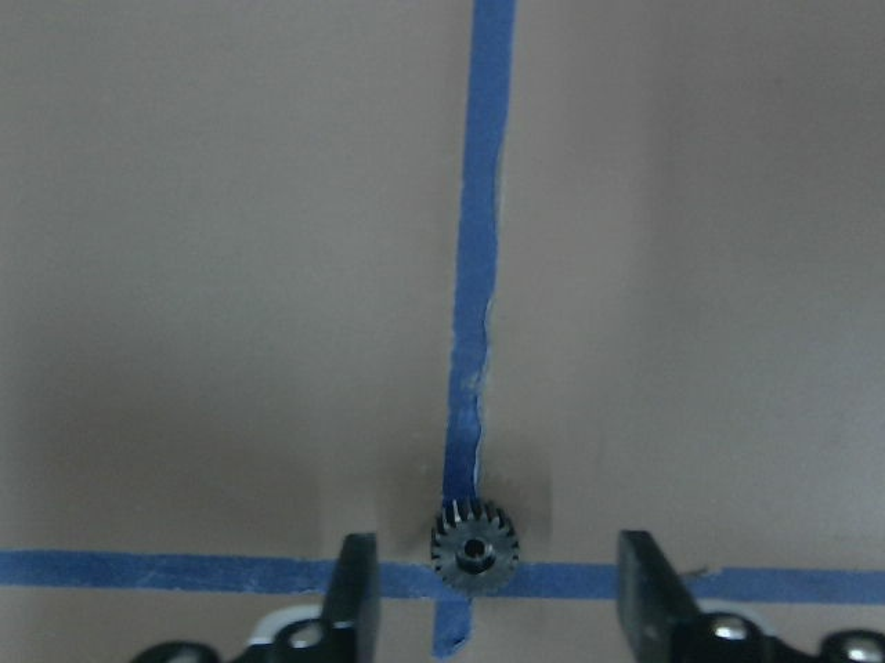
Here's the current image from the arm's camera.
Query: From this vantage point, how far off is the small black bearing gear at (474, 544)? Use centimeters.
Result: about 16.0 centimeters
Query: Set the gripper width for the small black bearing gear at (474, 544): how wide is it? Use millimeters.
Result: about 22 millimeters
